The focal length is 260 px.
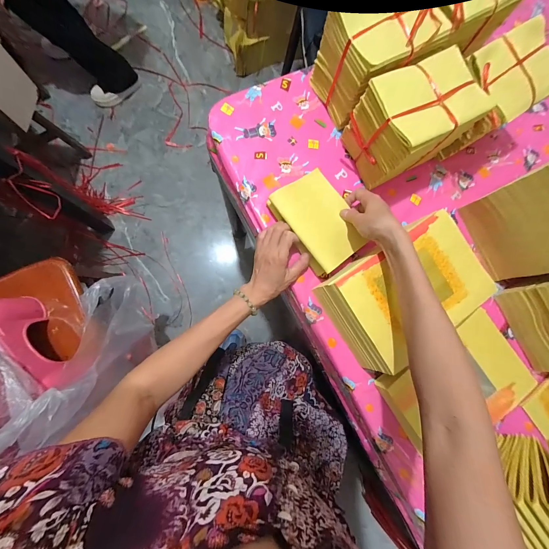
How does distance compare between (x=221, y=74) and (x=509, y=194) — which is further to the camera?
(x=221, y=74)

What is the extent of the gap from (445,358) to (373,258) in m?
0.164

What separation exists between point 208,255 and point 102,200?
50.2 cm

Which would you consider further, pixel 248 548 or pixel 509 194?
pixel 509 194

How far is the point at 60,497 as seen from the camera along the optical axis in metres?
0.179

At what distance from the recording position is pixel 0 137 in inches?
41.09

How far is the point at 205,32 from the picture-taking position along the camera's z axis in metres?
1.314

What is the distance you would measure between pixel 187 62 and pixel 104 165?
66.5 cm

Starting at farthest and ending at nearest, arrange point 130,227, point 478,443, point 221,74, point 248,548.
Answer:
point 221,74 > point 130,227 > point 478,443 > point 248,548

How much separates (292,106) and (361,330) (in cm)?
43.4

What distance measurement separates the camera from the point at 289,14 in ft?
3.796

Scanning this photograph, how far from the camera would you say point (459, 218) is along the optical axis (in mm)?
514

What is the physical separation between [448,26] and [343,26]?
0.543 feet

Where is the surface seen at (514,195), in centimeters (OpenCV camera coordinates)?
(39.0, -12.8, 42.1)

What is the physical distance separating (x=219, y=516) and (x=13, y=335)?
65.6 centimetres

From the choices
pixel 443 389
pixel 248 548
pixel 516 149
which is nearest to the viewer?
pixel 248 548

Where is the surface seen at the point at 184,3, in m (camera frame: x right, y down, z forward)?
(-0.468, -1.404, 1.339)

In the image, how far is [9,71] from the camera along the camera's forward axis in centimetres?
73.1

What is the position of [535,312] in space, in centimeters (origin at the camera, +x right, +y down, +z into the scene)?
(44.7, 6.4, 44.3)

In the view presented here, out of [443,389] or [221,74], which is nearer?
[443,389]

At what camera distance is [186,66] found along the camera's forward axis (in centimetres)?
127.8

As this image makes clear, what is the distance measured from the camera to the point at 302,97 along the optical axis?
506 mm

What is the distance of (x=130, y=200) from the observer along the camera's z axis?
114.5 cm
